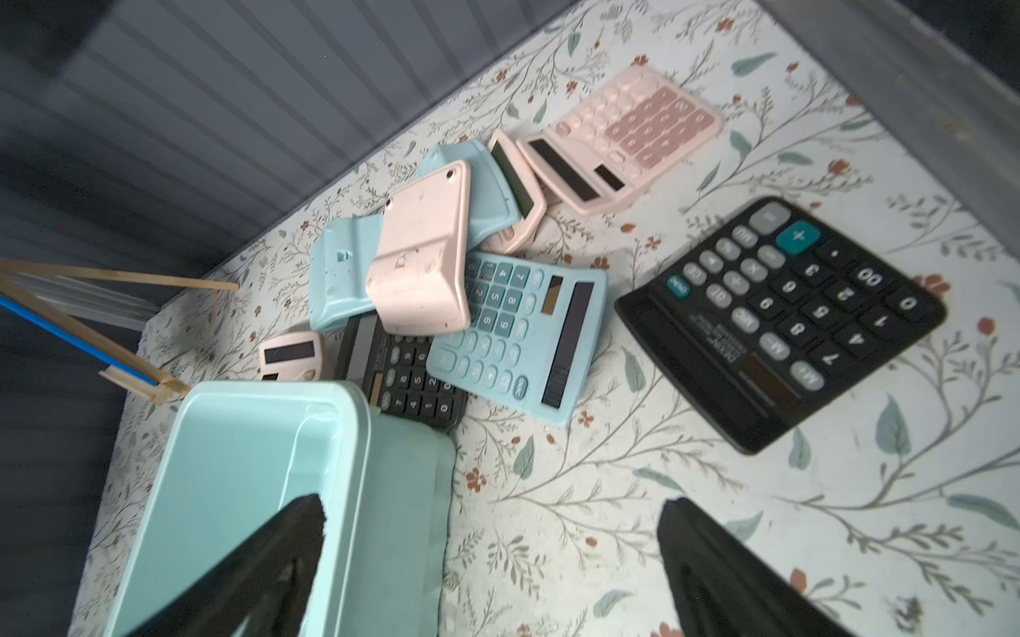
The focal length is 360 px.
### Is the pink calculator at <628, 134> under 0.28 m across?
Yes.

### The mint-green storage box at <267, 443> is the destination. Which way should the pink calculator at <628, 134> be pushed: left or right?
Left.

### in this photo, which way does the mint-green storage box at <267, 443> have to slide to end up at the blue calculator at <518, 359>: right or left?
Right.

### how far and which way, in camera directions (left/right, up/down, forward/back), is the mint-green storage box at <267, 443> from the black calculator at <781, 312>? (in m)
Left 0.408 m, down 0.119 m, forward 0.118 m.

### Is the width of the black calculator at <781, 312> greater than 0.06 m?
Yes.

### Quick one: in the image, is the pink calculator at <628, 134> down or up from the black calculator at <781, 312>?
Up.

